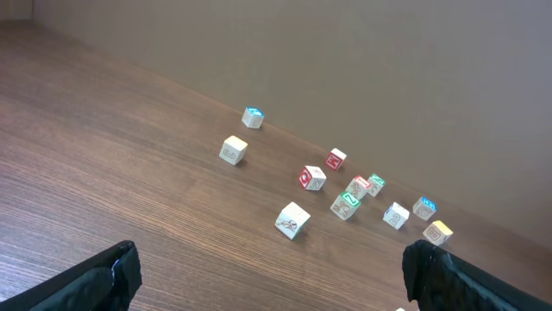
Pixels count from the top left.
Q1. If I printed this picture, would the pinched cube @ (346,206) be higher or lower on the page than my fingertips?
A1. The pinched cube @ (346,206) is higher in the picture.

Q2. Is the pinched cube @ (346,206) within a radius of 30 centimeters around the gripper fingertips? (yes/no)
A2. No.

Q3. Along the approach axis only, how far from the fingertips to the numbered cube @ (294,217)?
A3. Approximately 20.8 centimeters.

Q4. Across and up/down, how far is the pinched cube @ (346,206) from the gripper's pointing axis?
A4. The sideways and vertical offset from the gripper's axis to the pinched cube @ (346,206) is 10.7 centimeters to the right and 18.7 centimeters down.

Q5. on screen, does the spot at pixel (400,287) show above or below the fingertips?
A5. The spot at pixel (400,287) appears below the fingertips in the image.

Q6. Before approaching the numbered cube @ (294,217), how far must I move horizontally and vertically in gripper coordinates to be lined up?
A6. Shift 2.2 centimeters to the right and 14.8 centimeters down.

